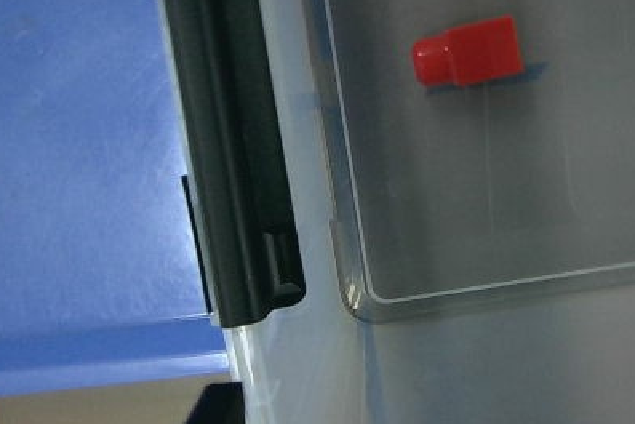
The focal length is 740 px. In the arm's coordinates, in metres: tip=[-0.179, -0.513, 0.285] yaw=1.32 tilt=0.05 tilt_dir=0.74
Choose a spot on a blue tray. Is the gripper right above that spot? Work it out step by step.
Blue tray: pixel (50, 263)
Going straight down, the gripper lands at: (419, 157)
Gap right in the image ≈ -0.219 m
Gap up in the image ≈ -0.059 m
Image right, in the arm's axes = (cos(yaw), sin(yaw)) = (cos(1.32), sin(1.32)) = (0.248, 0.969)
Image up, in the arm's axes = (-sin(yaw), cos(yaw)) = (-0.969, 0.248)
Move = gap right × image right + gap up × image up = -0.219 × (0.248, 0.969) + (-0.059) × (-0.969, 0.248) = (0.003, -0.227) m
Target = tip + move = (-0.179, -0.513) + (0.003, -0.227) = (-0.176, -0.740) m
Length of the move = √(0.003² + (-0.227)²) = 0.227 m
Lined up (within 0.02 m)? 0.227 ≥ 0.02, so no
